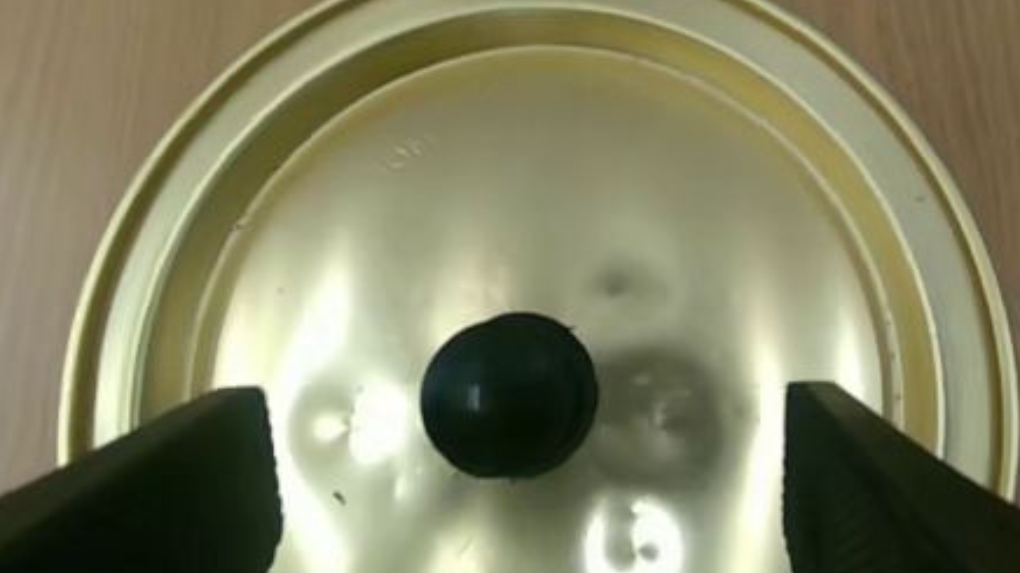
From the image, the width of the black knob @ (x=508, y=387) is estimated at 2.9 cm.
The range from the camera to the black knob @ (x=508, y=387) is 13.7 cm.
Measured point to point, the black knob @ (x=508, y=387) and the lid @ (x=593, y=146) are 5.5 cm apart.
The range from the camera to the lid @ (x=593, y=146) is 17.5 cm.
